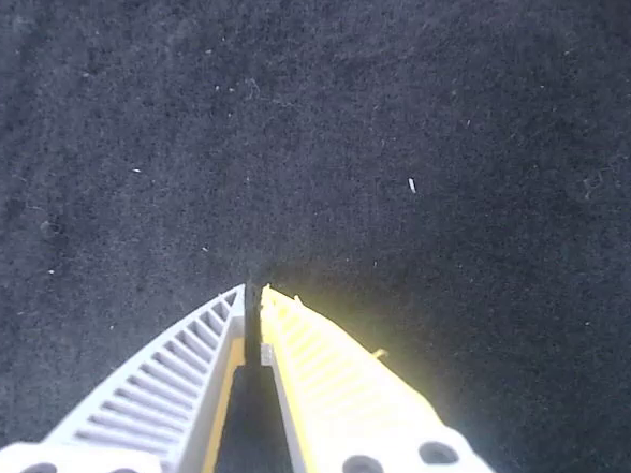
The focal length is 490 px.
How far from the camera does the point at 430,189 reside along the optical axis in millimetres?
141

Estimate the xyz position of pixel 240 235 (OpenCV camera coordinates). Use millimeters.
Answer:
(-21, 0, 138)

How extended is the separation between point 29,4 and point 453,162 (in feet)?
0.432

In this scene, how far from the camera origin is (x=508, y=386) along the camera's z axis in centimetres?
13.9

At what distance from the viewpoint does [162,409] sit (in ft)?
0.274

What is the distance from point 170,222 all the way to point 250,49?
55 millimetres

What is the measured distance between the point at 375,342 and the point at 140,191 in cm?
7.9

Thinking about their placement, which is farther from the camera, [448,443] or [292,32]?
[292,32]

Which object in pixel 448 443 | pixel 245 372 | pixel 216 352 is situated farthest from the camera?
pixel 245 372

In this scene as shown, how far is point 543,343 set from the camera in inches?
5.51

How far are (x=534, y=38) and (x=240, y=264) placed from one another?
0.108 meters

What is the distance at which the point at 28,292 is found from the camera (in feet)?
0.445

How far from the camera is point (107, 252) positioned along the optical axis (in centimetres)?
13.7

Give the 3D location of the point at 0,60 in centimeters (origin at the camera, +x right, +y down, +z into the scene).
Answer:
(-9.1, -5.1, 13.8)

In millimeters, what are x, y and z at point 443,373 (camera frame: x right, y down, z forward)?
(36, 38, 138)

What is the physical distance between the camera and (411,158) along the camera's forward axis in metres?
0.141

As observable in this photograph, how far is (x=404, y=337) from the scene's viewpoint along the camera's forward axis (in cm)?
13.8

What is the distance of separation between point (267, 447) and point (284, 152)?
0.082m

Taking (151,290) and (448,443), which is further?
(151,290)

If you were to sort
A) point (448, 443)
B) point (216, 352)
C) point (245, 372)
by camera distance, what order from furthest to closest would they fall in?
point (245, 372) > point (216, 352) > point (448, 443)

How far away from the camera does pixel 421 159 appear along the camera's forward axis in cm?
14.1

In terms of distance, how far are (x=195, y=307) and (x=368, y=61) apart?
86mm

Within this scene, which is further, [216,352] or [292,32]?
[292,32]
